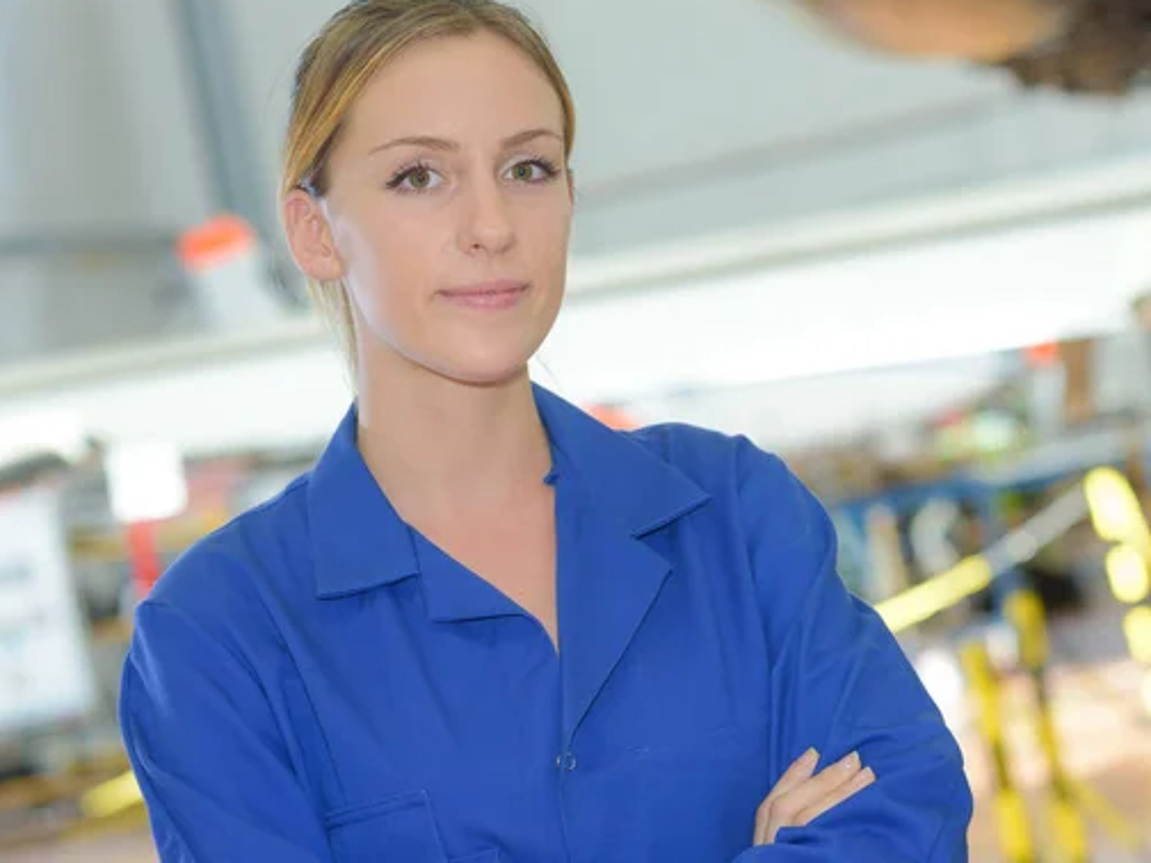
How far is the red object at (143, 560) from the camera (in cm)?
689.5
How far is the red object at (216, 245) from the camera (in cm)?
639.5
